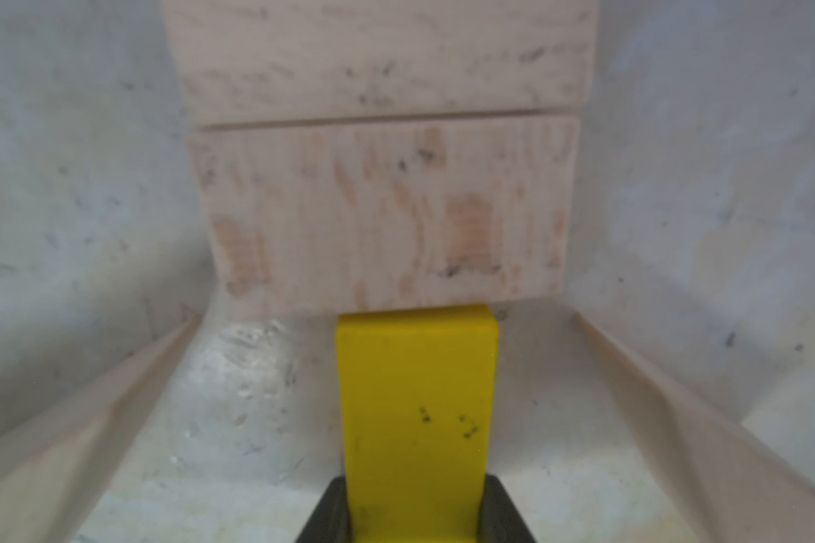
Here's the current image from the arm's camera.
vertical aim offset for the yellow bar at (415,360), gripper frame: Up 4 centimetres.
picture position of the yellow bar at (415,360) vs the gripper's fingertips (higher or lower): Higher.
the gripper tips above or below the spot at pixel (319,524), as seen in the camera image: Above.
